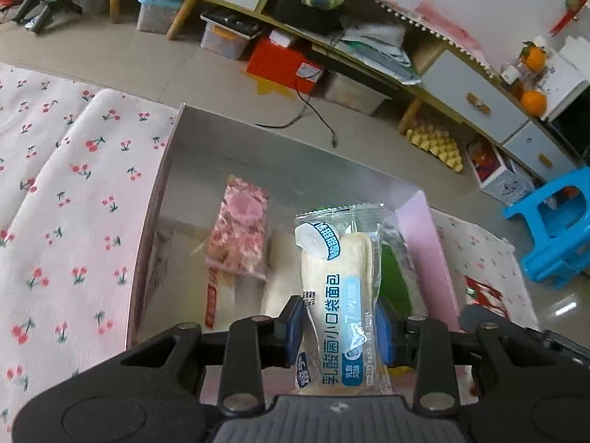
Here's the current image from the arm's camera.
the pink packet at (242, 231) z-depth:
207 mm
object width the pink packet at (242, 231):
34 mm
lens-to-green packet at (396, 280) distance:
218 mm
